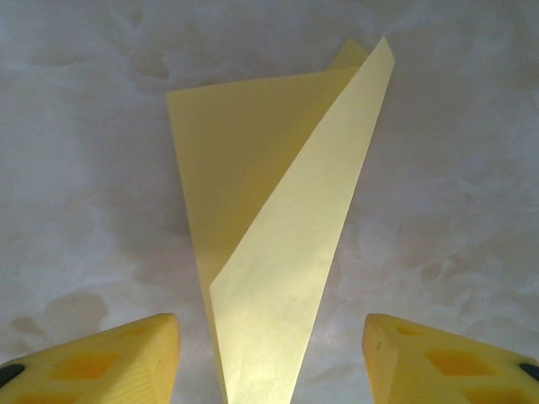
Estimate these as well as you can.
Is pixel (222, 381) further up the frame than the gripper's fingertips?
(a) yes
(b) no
(b)
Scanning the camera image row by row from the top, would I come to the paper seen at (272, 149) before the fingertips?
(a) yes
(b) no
(a)
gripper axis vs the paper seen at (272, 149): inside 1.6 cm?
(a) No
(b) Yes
(a)
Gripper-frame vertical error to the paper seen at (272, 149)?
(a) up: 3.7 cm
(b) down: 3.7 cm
(a)
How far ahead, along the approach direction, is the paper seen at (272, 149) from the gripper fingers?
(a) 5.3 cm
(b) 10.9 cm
(a)
